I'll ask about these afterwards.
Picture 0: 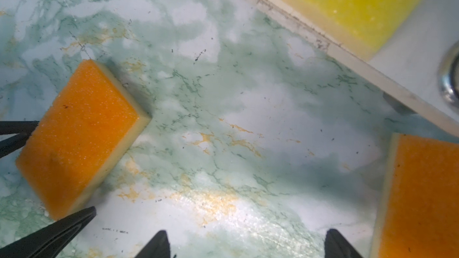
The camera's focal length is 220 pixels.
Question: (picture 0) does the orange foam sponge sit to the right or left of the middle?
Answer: Left.

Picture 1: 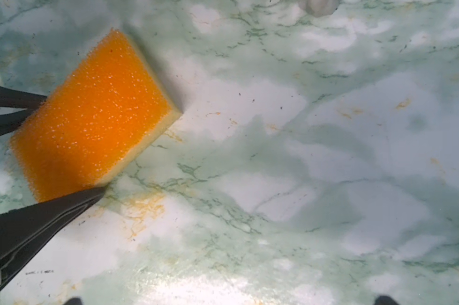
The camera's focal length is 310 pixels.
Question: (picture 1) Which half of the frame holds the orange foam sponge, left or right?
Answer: Left.

